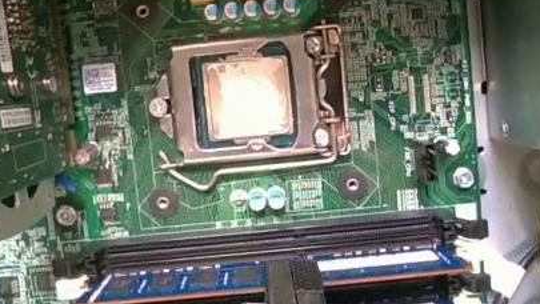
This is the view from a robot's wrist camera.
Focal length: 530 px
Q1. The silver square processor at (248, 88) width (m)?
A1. Roughly 0.033 metres

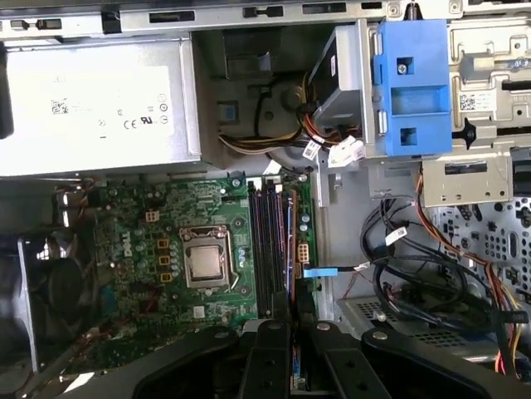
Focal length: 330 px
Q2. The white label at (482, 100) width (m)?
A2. Roughly 0.013 metres

